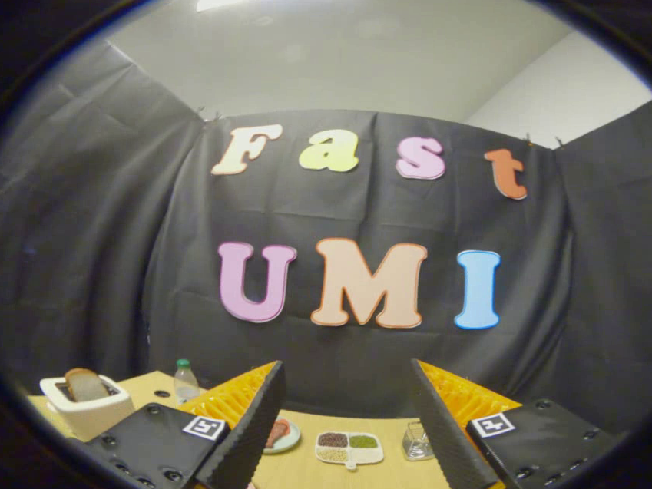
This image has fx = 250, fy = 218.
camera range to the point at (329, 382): 67.2 centimeters
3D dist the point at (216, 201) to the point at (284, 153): 34.1 centimeters
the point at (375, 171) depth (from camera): 85.9 centimeters
